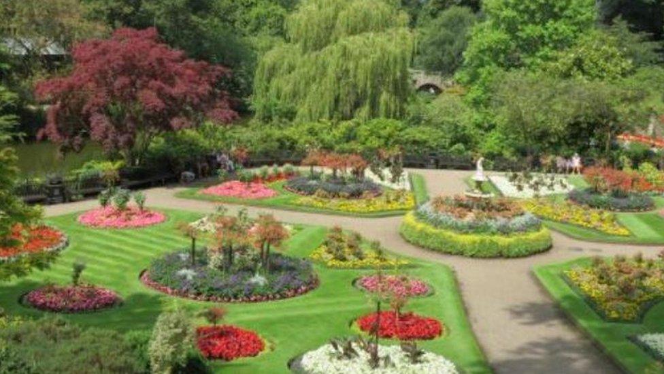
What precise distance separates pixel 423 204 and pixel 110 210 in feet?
44.1

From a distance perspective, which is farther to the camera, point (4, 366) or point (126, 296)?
point (126, 296)

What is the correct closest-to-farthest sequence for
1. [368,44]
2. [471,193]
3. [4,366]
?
1. [4,366]
2. [471,193]
3. [368,44]

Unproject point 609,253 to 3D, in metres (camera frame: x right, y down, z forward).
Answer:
(11.26, 2.70, 33.66)

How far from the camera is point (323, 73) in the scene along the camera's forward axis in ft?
188

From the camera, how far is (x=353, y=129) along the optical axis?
56.2m

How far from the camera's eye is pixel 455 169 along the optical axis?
54375 mm

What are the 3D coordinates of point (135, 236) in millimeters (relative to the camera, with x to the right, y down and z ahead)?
(-7706, 1950, 32625)

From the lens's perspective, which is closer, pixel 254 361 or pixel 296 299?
pixel 254 361

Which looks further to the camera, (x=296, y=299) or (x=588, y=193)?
(x=588, y=193)

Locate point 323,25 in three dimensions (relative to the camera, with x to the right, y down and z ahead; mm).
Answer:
(-603, -11424, 58875)

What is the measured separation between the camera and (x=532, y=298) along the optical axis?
1068 inches

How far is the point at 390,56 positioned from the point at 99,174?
76.1 ft

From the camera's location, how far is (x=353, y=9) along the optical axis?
59.0 metres

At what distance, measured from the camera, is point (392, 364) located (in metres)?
19.3

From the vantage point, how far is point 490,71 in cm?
6412

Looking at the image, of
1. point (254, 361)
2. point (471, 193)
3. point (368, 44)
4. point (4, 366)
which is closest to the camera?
point (4, 366)

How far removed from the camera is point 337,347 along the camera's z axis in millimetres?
19891

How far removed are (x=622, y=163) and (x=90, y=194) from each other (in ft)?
112

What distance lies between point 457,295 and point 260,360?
28.4 ft

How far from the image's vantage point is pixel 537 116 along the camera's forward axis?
56812 mm

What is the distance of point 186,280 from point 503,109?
36.8 meters

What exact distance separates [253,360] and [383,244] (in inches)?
557
